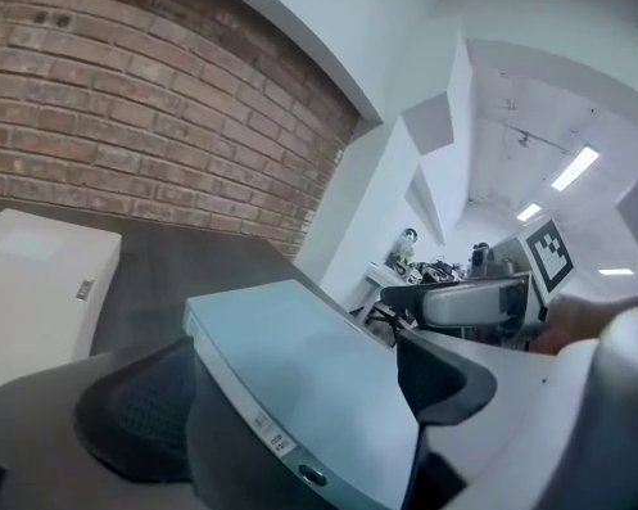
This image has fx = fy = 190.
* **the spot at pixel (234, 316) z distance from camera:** 23.8 cm
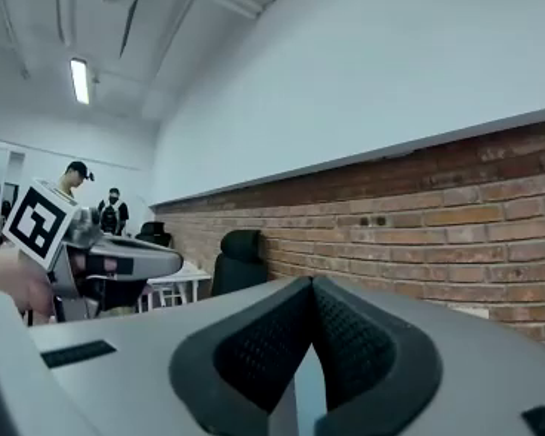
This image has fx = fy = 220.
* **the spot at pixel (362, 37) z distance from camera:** 62.5 cm
